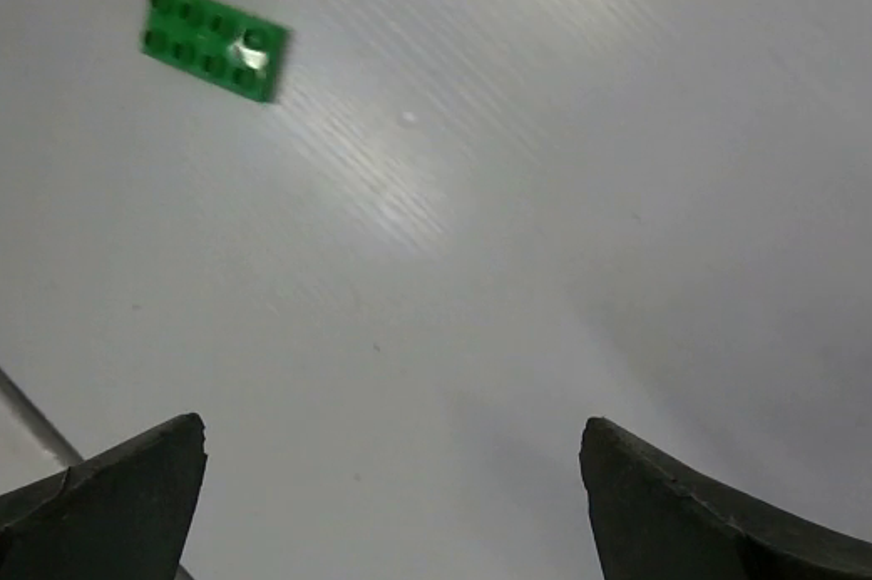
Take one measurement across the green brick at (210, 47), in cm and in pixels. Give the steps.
Physical size ≈ 3.1 cm
Edges: (199, 75), (227, 5)
Apparent size = √((227 - 199)² + (75 - 5)²) = 75 px
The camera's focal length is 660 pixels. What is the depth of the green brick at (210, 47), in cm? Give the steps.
Depth = focal length × physical size / apparent size = 660 × 3.1 / 75 = 27.3 cm
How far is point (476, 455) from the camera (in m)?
0.29
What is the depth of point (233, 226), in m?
0.31
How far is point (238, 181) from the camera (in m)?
0.30
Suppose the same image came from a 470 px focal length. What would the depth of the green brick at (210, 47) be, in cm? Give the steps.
Depth = focal length × physical size / apparent size = 470 × 3.1 / 75 = 19.4 cm
